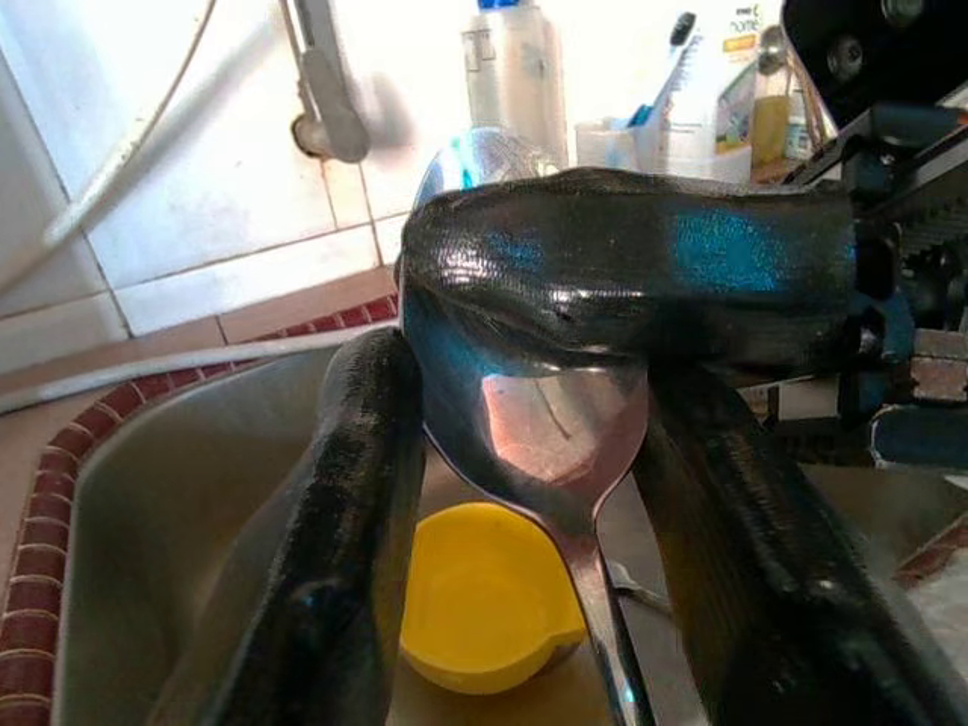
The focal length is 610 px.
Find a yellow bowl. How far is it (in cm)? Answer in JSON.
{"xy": [492, 605], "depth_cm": 35.2}
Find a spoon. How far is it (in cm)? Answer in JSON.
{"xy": [542, 430], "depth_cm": 9.7}
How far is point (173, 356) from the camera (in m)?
0.378
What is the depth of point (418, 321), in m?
0.104
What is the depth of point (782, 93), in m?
0.649
